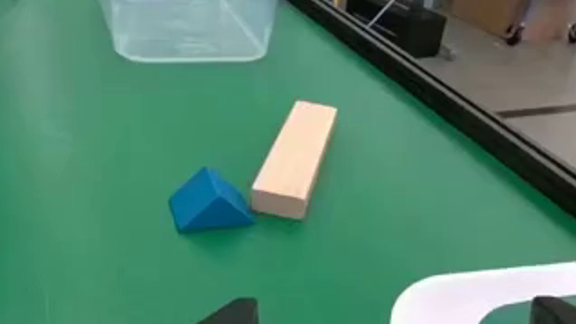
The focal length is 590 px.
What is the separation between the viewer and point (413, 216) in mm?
333

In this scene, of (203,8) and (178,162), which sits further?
(203,8)

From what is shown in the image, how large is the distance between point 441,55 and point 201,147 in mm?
2889

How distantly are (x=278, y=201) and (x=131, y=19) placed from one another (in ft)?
0.703

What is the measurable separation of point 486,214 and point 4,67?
0.345 meters

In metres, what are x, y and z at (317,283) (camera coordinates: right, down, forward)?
(0.015, 0.058, 0.276)

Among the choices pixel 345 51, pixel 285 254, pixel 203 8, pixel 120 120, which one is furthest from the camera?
pixel 345 51

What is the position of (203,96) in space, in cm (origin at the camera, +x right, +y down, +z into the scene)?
(-5.9, -4.5, 43.2)

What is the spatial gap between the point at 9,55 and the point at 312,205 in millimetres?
271

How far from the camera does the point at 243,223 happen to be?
0.306 metres

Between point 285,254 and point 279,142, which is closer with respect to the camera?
point 285,254

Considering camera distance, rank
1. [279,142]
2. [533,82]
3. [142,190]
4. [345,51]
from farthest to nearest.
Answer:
[533,82] → [345,51] → [279,142] → [142,190]

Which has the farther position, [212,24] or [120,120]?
[212,24]

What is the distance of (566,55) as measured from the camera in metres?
3.355

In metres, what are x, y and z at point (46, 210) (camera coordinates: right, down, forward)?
(-0.121, 0.025, 0.304)

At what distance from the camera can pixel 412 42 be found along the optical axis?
2.994m

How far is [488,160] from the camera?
40.0 cm

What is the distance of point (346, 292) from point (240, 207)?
71 millimetres

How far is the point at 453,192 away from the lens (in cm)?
35.8

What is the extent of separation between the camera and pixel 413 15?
2.950 metres

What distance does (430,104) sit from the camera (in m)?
0.458

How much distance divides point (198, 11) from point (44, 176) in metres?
0.189

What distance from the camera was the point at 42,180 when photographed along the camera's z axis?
12.79 inches
